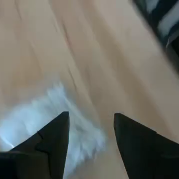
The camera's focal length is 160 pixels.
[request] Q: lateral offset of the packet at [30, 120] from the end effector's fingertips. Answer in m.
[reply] Left: 0.057 m.
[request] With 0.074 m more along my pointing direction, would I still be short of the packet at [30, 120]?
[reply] No.
